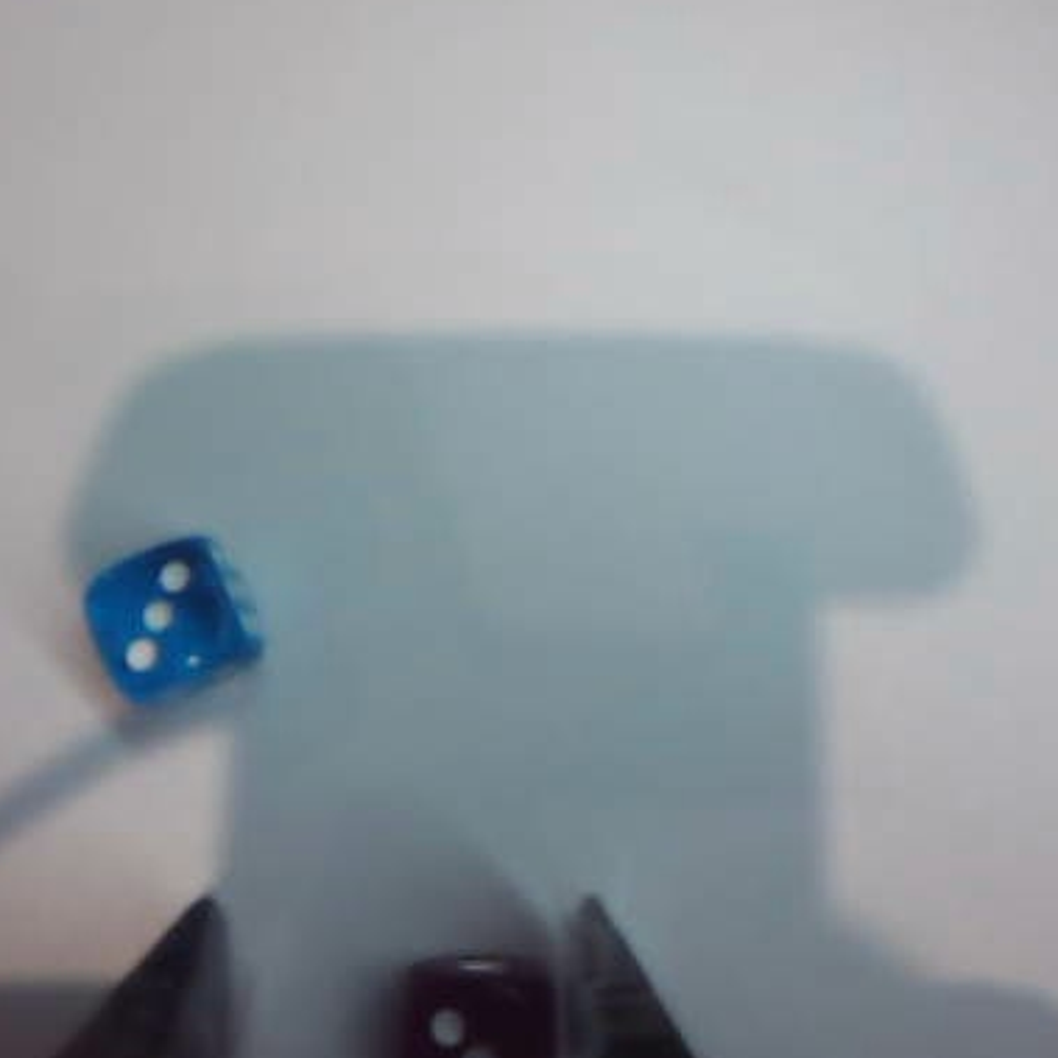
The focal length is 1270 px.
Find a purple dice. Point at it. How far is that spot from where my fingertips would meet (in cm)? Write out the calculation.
Where the fingertips would meet: at (399, 898), depth ≈ 9.6 cm
Purple dice: at (467, 1014), depth ≈ 10.3 cm
Ahead = object depth − fingertip depth = 10.3 − 9.6 = 0.7 cm
Right of the fingertips ≈ 0.5 cm
Down from the fingertips ≈ 1.2 cm
Straight-line distance = √(ahead² + right² + down²) = √(0.7² + 0.5² + 1.2²) = 1.5 cm
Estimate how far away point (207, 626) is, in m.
0.11
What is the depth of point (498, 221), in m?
0.13
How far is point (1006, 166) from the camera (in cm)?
13.0
